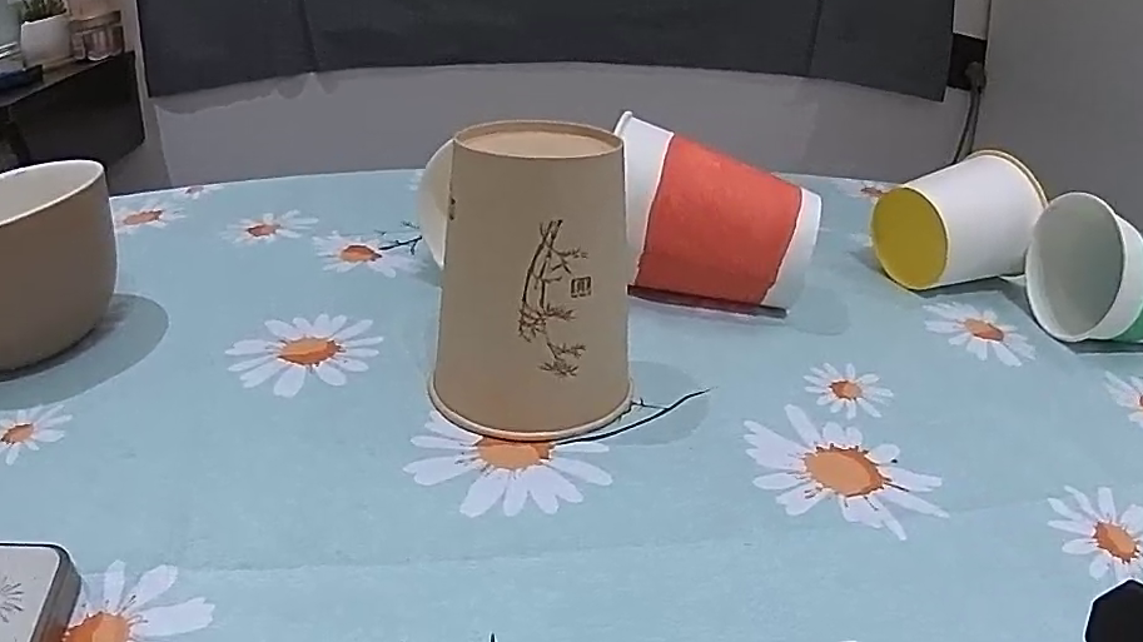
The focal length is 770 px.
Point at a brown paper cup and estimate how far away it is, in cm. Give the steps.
Position in the image: (532, 283)
Endpoints: (440, 284), (632, 274)
Size in pixels = √((632 - 440)² + (284 - 274)²) = 192 px
Actual size ≈ 5.8 cm
Depth = focal length × actual size / size in pixels = 770 × 5.8 / 192 = 23.3 cm
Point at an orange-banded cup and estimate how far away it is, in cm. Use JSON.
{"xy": [715, 215], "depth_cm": 28.8}
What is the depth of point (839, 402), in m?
0.258
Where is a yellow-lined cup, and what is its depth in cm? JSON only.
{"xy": [959, 222], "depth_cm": 31.4}
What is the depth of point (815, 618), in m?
0.175
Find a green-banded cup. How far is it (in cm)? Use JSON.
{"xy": [1109, 273], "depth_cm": 27.5}
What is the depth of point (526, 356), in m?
0.225
